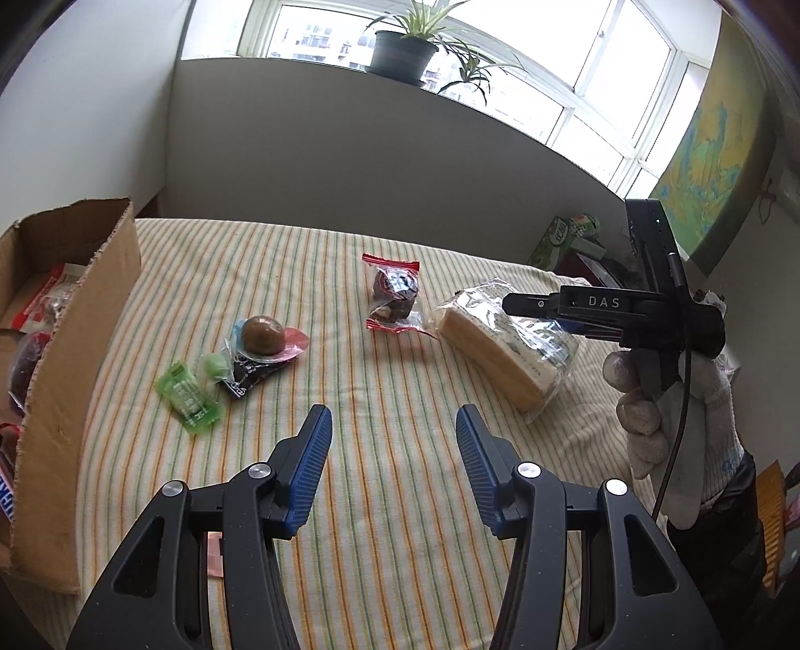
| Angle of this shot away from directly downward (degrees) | 49 |
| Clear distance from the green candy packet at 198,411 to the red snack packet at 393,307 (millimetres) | 110 |
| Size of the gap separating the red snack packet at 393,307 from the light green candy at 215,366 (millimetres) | 98 |
